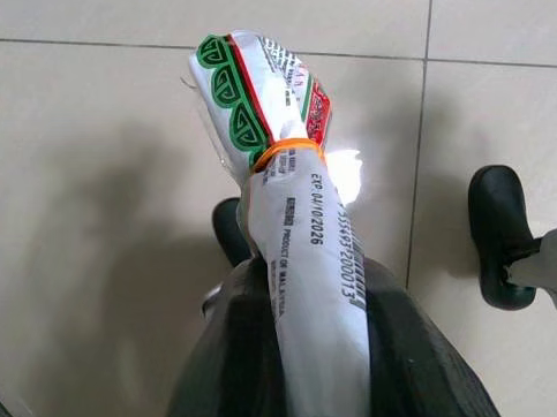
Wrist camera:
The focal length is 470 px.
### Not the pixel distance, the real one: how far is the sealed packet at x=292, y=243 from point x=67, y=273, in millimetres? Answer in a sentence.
The sealed packet at x=292, y=243 and point x=67, y=273 sit about 628 millimetres from each other.

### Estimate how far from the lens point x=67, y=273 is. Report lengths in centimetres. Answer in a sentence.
The distance between the lens and point x=67, y=273 is 62.3 centimetres.

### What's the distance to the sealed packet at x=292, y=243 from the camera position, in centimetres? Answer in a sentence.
Relative to the camera, the sealed packet at x=292, y=243 sits at a depth of 7.3 centimetres.

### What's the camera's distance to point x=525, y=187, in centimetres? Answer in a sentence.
The z-distance from the camera to point x=525, y=187 is 63.8 centimetres.

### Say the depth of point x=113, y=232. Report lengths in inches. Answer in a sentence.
Measured from the camera, point x=113, y=232 is 24.6 inches away.

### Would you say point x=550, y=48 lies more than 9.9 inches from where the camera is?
Yes

